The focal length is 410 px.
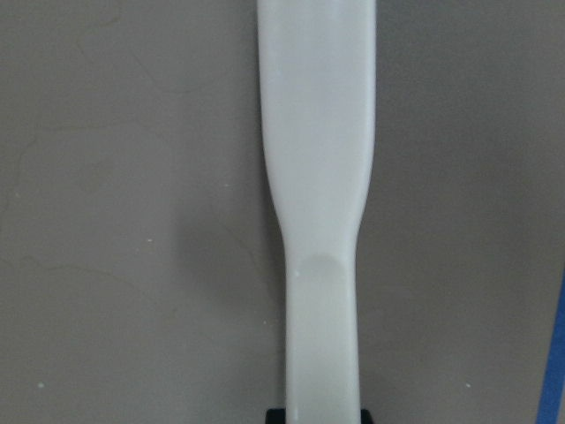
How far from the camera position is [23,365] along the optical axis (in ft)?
0.701

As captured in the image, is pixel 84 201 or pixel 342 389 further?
pixel 84 201

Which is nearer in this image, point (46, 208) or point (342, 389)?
point (342, 389)

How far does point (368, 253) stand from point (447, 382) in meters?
0.075

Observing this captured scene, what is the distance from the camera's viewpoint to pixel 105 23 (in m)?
0.195

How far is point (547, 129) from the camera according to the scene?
0.614 feet

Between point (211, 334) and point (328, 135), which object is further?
point (211, 334)

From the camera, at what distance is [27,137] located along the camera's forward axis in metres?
0.202

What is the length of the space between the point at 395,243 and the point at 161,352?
0.130 meters

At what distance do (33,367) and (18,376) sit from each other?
0.010 meters

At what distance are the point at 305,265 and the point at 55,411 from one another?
170 mm

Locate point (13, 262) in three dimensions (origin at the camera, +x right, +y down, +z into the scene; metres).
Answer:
(-0.139, 0.027, 0.209)

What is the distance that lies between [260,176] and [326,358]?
0.300ft

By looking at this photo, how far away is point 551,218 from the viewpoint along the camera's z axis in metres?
0.191

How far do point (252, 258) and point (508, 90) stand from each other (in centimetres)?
14.3

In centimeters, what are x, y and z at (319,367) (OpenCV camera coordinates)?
(1.2, 5.4, 14.1)

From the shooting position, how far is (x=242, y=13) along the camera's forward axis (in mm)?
191

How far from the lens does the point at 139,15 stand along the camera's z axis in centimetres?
19.4

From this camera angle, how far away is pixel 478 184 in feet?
0.627

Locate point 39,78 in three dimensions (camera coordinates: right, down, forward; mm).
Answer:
(-120, -65, 199)

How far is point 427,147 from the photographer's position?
0.627 feet
